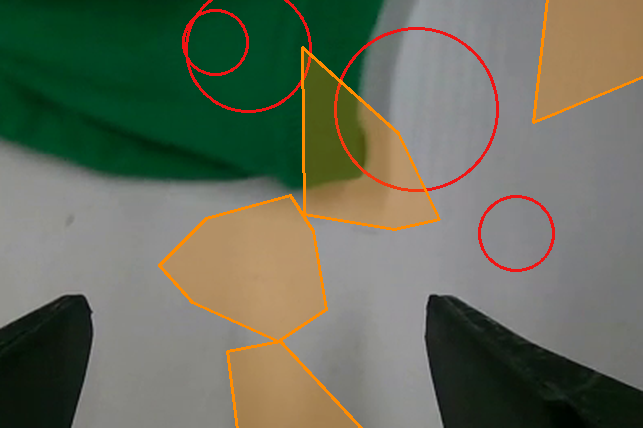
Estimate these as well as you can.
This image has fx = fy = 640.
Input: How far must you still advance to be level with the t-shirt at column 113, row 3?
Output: 93 mm
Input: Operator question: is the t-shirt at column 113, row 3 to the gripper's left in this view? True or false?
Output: true
